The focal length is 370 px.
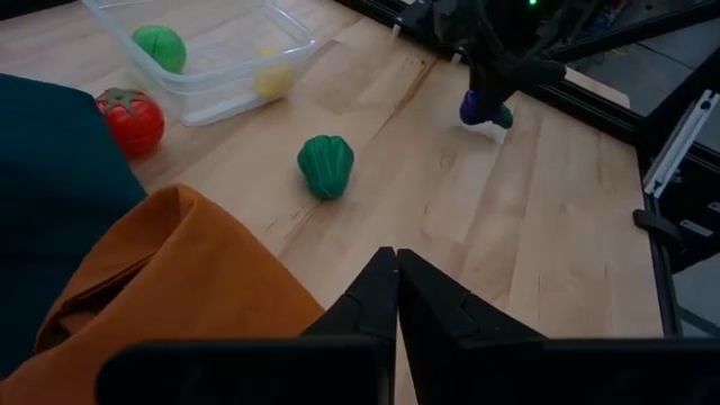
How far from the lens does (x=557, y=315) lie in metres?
0.315

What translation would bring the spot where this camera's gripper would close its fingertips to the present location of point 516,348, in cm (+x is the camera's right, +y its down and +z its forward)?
(0.6, -0.4, -7.1)

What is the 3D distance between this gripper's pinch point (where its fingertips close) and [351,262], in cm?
18.8

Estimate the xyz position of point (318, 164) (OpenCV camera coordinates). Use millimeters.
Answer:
(-37, -35, 313)

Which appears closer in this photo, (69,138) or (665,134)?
(69,138)

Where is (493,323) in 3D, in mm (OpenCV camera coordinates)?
(22, 20, 62)

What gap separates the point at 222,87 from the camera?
321 mm

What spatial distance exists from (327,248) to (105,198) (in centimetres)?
15.7

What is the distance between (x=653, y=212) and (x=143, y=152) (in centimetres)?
57.2

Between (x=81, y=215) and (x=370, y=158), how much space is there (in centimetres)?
24.8

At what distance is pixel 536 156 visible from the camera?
1.524 ft

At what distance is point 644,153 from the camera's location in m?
0.536

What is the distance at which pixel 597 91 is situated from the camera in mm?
631

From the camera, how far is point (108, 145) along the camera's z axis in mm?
245

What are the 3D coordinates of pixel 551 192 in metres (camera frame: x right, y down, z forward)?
(0.222, -0.015, 0.426)

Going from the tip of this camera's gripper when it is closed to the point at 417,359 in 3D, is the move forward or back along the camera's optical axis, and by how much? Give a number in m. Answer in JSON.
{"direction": "back", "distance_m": 0.030}

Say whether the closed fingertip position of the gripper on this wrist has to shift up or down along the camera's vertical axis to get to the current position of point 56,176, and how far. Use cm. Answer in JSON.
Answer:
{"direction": "up", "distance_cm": 3.7}

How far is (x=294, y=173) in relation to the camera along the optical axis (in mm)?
339

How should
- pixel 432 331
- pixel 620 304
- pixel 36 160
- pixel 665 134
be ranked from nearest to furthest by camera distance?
pixel 432 331
pixel 36 160
pixel 620 304
pixel 665 134

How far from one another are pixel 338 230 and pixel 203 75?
6.56 inches

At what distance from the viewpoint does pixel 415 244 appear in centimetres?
32.4

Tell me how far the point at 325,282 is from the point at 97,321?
0.150 meters

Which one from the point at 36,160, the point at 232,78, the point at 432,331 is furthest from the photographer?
the point at 232,78

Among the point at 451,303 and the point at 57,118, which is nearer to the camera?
the point at 451,303

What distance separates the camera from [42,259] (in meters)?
0.221

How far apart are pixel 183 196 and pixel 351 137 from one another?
0.227 metres
